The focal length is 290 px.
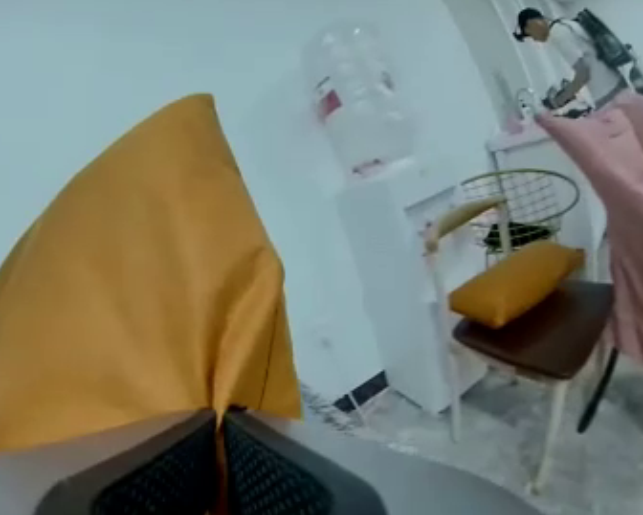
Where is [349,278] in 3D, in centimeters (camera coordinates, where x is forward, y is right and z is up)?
(108.5, 10.2, -7.6)

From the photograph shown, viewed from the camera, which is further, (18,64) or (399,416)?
(399,416)

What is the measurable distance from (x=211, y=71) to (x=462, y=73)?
4.724 ft

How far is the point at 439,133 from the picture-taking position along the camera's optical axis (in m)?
1.375

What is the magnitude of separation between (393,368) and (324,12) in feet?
4.798

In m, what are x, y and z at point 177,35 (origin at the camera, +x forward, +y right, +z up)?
(0.736, -0.417, 0.749)

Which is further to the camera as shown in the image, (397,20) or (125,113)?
(397,20)

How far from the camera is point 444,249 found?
3.126ft

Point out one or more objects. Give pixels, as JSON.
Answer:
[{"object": "small orange cushion", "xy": [538, 280]}, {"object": "wooden chair", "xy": [569, 332]}]

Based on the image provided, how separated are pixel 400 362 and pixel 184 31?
4.561 feet

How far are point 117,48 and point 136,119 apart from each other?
266 mm

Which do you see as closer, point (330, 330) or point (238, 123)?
point (238, 123)

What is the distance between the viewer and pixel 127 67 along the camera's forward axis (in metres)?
0.657

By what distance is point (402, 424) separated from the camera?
1010 millimetres

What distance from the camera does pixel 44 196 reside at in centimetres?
54.7

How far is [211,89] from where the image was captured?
0.805m

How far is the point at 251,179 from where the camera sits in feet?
2.894

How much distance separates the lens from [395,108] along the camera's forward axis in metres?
0.873
